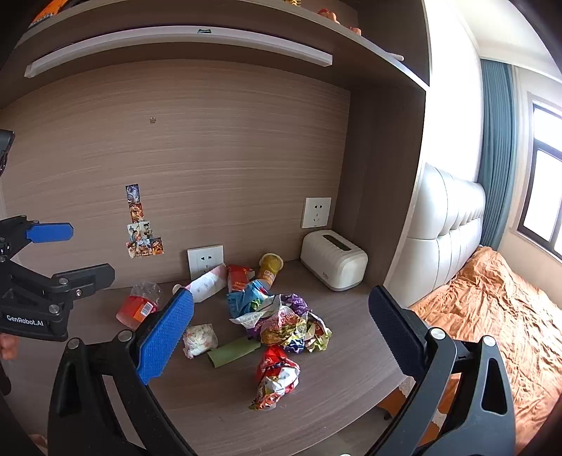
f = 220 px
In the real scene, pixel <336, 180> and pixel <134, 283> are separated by fifty-nine centimetres, point to point.
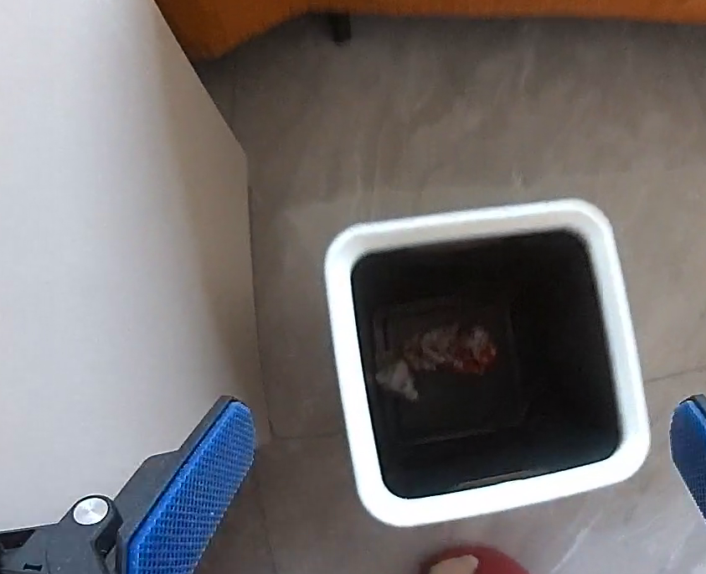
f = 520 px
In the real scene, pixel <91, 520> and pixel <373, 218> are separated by fifty-nine centimetres, point to point.
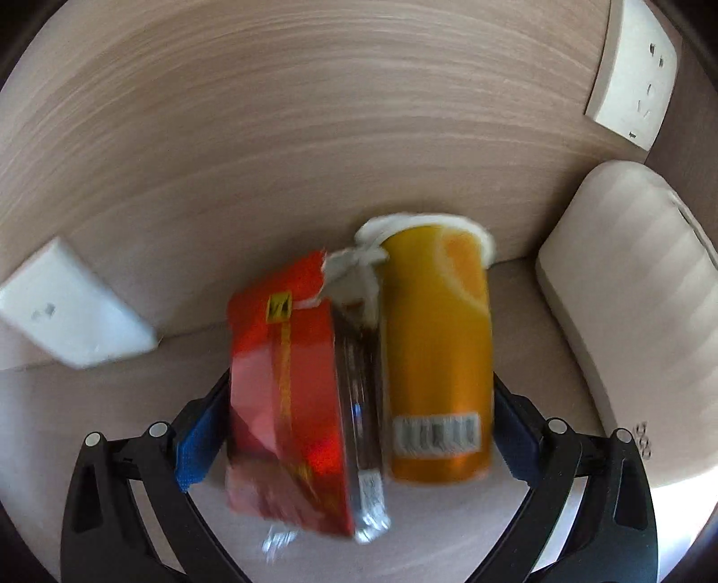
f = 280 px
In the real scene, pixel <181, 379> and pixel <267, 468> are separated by eight centimetres, point to point.
